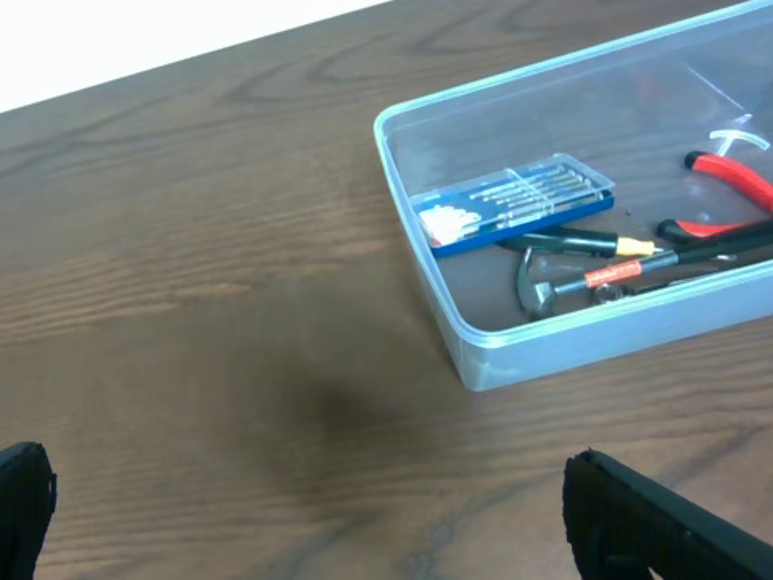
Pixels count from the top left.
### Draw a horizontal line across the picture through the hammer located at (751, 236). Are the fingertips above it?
no

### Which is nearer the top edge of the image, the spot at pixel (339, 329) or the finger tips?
the spot at pixel (339, 329)

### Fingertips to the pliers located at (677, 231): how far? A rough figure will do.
37 cm

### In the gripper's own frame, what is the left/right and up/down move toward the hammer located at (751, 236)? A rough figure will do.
right by 29 cm, then down by 5 cm

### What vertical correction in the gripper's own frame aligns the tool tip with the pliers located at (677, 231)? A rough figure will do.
down by 5 cm

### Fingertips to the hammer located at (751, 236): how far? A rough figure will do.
39 cm

